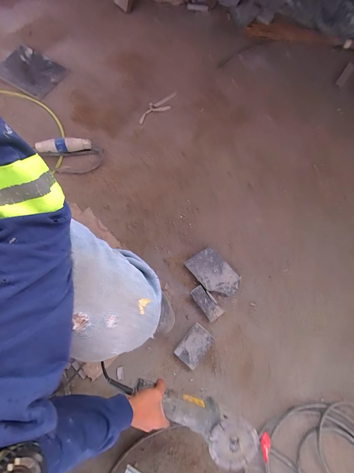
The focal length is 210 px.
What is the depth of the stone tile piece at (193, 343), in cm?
66.1
